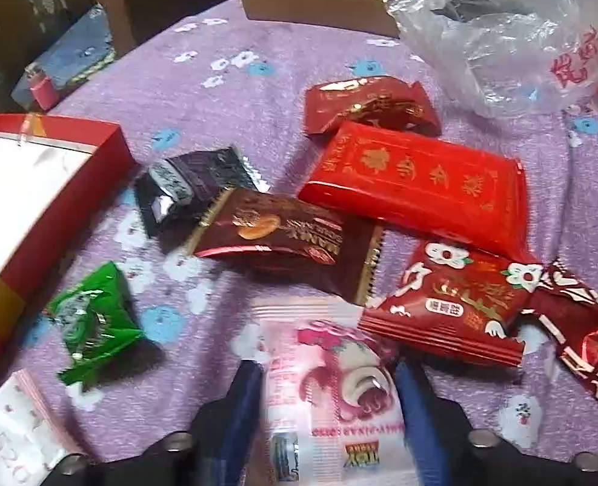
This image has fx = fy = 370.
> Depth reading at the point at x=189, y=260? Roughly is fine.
Approximately 163 mm
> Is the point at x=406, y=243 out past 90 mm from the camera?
Yes
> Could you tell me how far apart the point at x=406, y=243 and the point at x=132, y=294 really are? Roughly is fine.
Approximately 123 mm
